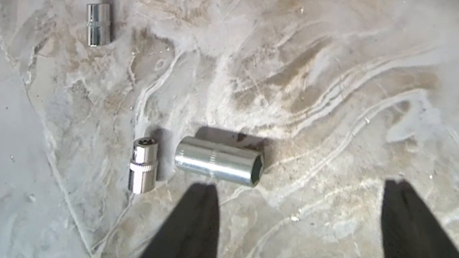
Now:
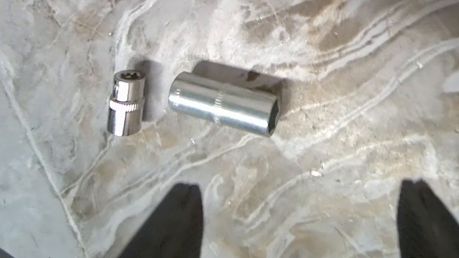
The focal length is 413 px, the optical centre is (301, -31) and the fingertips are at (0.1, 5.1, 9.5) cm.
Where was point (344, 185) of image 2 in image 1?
[317, 227]
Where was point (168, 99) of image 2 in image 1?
[175, 160]
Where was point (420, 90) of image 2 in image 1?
[369, 141]
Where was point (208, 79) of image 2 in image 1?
[207, 141]
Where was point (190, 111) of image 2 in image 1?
[192, 168]
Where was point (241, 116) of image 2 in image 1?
[231, 170]
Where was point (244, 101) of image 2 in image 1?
[234, 157]
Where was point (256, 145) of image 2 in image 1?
[246, 196]
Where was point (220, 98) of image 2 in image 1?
[214, 156]
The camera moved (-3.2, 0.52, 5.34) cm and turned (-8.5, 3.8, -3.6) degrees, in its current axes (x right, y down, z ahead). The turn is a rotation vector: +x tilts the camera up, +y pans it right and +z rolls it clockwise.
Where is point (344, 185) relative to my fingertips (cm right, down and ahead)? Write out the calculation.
In image 1: (317, 227)
Lens distortion: small
With the camera's turn undone = (317, 227) rotated by (8.5, -3.8, 3.6) degrees = (276, 148)
Parallax in x = 276 − 344 = -68 px
Pixels from centre = 276 − 301 = -25 px
Depth = (focal length × move right − pixels from centre × move ahead) ÷ parallax = (413 × (-3.2) − (-25) × 5.34) ÷ (-68) = (-1321.6 − (-133.5)) ÷ (-68) = -1188.1 ÷ (-68) = 17.5 cm
Right of the camera ≈ 1.8 cm
Down from the camera ≈ 8.6 cm
Offset = (right, down, depth) − fingertips = (1.8, 8.6, 17.5) − (0.1, 5.1, 9.5) = (1.7, 3.5, 8.0) cm
Between the fingers? no
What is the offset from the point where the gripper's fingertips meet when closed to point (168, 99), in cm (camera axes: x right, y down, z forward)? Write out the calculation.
In image 1: (175, 160)
Lens distortion: small
With the camera's turn undone = (175, 160) rotated by (8.5, -3.8, 3.6) degrees = (142, 85)
Parallax in x = 142 − 168 = -26 px
Pixels from centre = 142 − 301 = -159 px
Depth = (focal length × move right − pixels from centre × move ahead) ÷ parallax = (413 × (-3.2) − (-159) × 5.34) ÷ (-26) = (-1321.6 − (-849.06)) ÷ (-26) = -472.54 ÷ (-26) = 18.2 cm
Right of the camera ≈ -5.8 cm
Down from the camera ≈ 5.4 cm
Offset = (right, down, depth) − fingertips = (-5.8, 5.4, 18.2) − (0.1, 5.1, 9.5) = (-5.9, 0.3, 8.7) cm
Between the fingers? no
